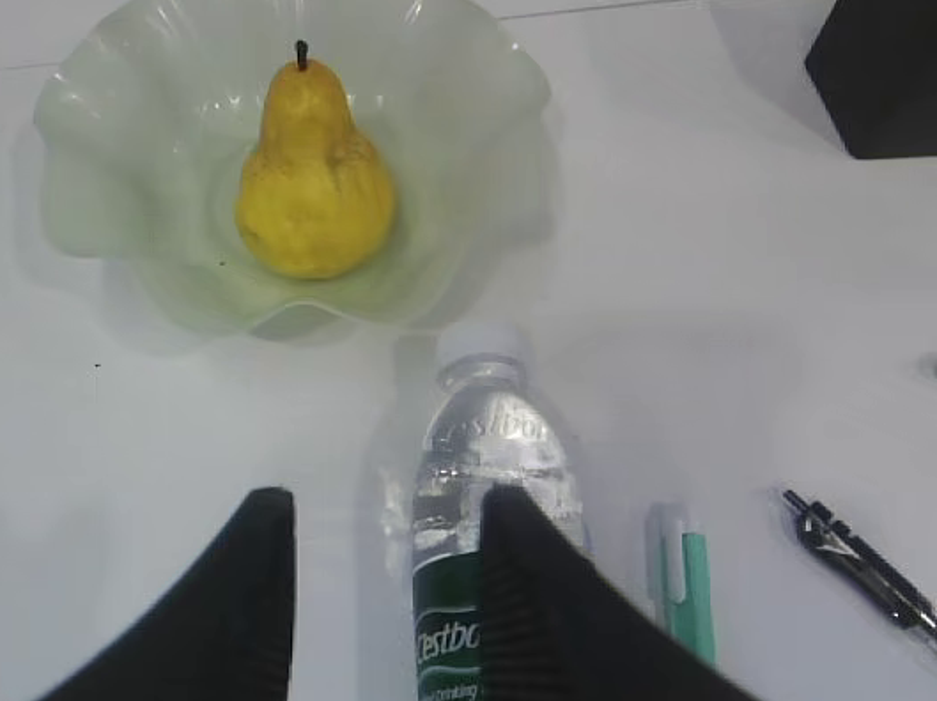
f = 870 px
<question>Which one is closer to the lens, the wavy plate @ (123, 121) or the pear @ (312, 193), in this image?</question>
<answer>the pear</answer>
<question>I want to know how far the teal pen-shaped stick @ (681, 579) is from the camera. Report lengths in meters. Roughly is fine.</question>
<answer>~0.31 m</answer>
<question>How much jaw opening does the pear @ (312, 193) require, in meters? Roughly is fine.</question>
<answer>~0.06 m</answer>
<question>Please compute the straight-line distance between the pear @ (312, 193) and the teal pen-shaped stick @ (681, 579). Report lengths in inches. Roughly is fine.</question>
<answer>~8 in</answer>
